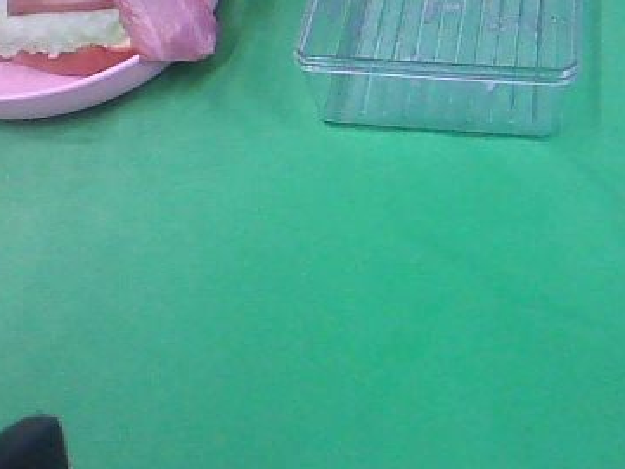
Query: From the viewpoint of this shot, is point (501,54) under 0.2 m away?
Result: no
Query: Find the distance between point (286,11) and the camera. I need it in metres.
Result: Somewhere near 0.483 m.
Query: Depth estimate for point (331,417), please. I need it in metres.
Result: Approximately 0.341 m.
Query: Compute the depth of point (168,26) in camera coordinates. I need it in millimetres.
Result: Close to 437 mm.
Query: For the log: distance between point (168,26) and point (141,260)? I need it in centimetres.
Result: It comes to 12.1 cm.
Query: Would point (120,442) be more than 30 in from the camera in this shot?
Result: no
